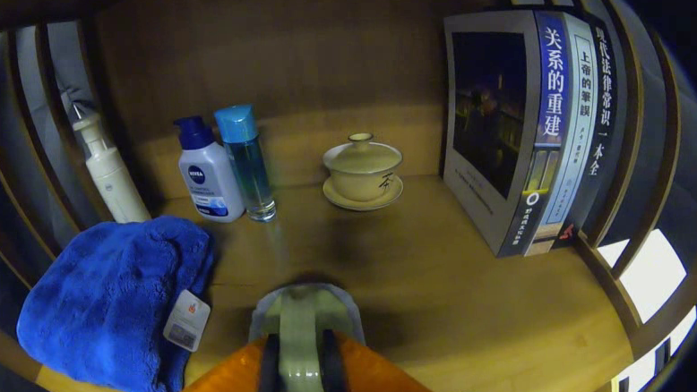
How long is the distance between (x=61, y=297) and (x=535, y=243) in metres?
0.41

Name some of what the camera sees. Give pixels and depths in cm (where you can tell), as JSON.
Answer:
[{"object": "blue towel", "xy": [115, 302], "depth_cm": 12.9}, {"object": "lidded tea bowl", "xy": [362, 171], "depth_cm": 28.1}, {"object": "wooden countertop", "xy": [451, 291], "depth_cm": 21.6}, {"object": "pale green cup", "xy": [303, 316]}, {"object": "white lotion bottle", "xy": [209, 176], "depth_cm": 27.5}, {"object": "blue-capped bottle", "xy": [247, 161], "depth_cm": 27.0}]

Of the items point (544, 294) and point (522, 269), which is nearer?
point (544, 294)

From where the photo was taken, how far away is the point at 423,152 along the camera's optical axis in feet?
1.23

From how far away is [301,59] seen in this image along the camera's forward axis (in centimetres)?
29.6

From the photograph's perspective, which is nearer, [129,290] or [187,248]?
[129,290]

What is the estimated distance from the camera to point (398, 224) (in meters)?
0.30

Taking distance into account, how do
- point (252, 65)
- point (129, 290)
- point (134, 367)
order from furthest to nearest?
point (252, 65) → point (129, 290) → point (134, 367)

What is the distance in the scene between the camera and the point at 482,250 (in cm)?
25.8

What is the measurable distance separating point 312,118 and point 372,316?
25.6 cm

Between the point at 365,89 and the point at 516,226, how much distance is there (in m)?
0.23

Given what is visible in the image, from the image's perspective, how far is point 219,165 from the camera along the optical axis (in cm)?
27.1

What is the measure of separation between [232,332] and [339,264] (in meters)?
0.11

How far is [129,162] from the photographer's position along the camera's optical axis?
33.5 centimetres

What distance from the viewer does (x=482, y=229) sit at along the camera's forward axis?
0.28m

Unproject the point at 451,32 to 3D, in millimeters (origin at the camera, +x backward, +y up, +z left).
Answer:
(-260, 206, -121)

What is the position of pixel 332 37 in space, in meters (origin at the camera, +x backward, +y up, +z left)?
(-0.284, 0.205, 0.008)

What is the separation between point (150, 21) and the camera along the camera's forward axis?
232mm
